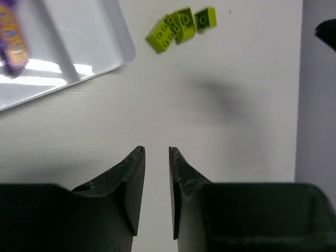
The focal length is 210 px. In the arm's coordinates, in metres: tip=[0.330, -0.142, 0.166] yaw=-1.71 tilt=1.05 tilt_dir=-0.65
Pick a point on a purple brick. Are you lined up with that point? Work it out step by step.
Purple brick: at (13, 37)
Spot straight below the gripper: (85, 138)
Offset right in the picture ~ -0.078 m
Offset up in the picture ~ 0.099 m
Picture right, in the arm's axes = (cos(yaw), sin(yaw)) = (cos(-1.71), sin(-1.71)) = (-0.139, -0.990)
Picture up, in the arm's axes = (-sin(yaw), cos(yaw)) = (0.990, -0.139)
Move = offset right * picture right + offset up * picture up = -0.078 * (-0.139, -0.990) + 0.099 * (0.990, -0.139) = (0.109, 0.063) m
New position = tip + move = (0.330, -0.142) + (0.109, 0.063) = (0.439, -0.079) m
Distance to move = sqrt(0.109**2 + 0.063**2) = 0.126 m
Lined up (within 0.02 m)? 0.126 >= 0.02, so no
